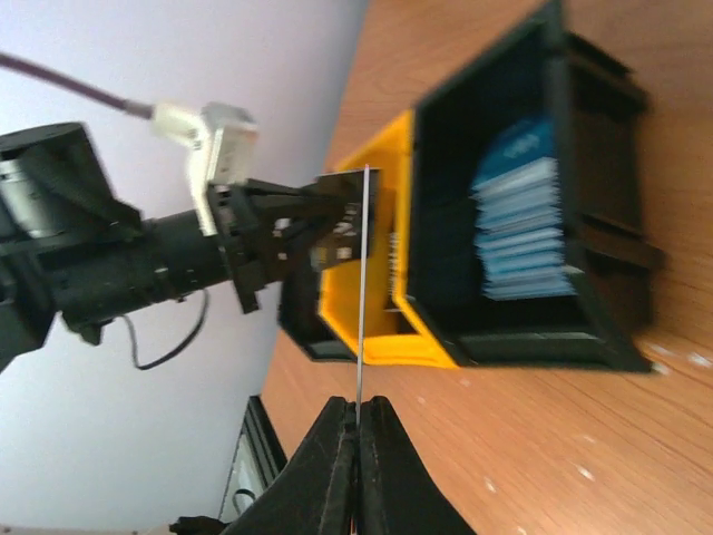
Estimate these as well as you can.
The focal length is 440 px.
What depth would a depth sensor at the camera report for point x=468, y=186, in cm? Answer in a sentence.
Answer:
I'd say 30.6 centimeters.
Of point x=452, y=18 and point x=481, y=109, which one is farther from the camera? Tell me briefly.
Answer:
Point x=452, y=18, by depth.
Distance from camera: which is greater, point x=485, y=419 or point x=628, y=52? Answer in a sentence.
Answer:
It would be point x=485, y=419.
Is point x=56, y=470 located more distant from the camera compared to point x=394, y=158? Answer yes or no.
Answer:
Yes.
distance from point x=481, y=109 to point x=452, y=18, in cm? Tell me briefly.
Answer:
Somewhere around 18.8 centimeters.
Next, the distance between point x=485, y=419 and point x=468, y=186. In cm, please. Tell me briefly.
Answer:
Roughly 16.3 centimeters in a straight line.
